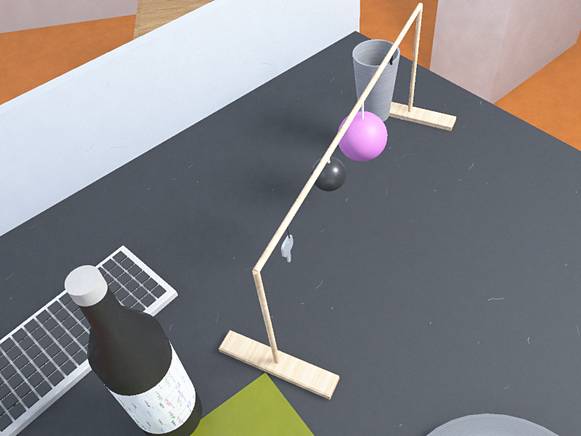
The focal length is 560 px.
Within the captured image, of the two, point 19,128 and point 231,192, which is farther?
point 231,192

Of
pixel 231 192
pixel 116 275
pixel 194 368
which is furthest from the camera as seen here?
pixel 231 192

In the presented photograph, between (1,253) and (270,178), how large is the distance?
447mm

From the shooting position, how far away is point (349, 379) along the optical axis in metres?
0.708

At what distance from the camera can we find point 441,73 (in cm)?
247.5

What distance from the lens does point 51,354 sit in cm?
74.7

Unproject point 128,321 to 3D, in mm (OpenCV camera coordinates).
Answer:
(-150, 95, 517)

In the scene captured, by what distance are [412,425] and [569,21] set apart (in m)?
2.329

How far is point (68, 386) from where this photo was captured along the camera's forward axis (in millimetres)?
726

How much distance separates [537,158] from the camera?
923 mm

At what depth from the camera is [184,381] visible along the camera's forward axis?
2.044 feet

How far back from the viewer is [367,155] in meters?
0.755

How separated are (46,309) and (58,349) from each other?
75 millimetres

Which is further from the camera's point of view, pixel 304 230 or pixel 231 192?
pixel 231 192

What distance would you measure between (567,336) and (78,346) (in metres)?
0.641

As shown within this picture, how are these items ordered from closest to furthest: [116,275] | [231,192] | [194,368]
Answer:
[194,368], [116,275], [231,192]

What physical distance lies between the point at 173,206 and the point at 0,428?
39.8 centimetres

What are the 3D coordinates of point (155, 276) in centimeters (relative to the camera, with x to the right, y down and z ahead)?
(-19.8, 8.5, 81.9)

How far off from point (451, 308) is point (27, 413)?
56.4cm

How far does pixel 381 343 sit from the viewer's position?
73.6cm

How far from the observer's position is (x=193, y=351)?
75.2cm

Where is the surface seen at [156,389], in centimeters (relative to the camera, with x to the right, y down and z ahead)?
(-13.6, 17.4, 56.8)
